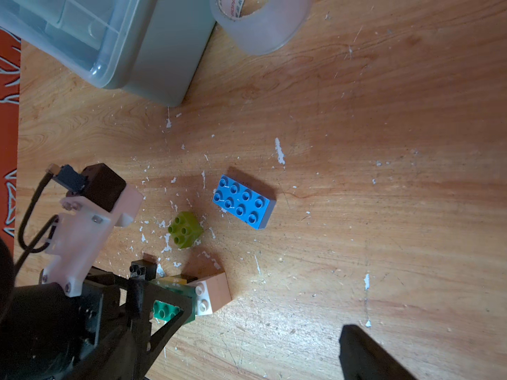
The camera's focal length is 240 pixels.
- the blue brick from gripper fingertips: 16.5 cm
